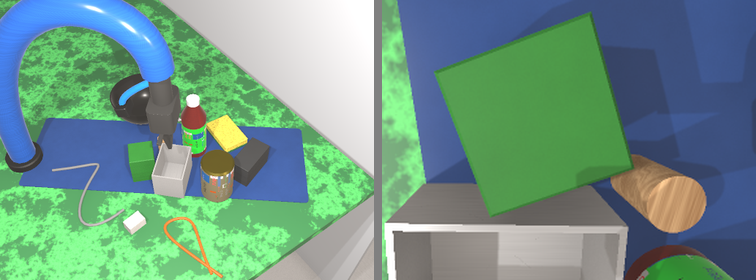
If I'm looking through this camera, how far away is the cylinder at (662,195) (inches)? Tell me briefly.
6.6 inches from the camera.
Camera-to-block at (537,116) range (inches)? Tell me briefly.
Estimated at 5.5 inches.
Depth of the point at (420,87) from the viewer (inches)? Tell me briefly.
Its depth is about 8.1 inches.
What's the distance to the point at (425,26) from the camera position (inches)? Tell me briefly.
It's 8.0 inches away.
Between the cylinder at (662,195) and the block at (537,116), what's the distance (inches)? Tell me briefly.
My estimate is 2.7 inches.
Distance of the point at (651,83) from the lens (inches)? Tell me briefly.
It's about 8.9 inches away.
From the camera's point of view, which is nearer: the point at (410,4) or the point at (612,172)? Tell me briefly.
The point at (612,172) is closer.
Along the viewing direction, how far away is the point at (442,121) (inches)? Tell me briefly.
8.2 inches from the camera.
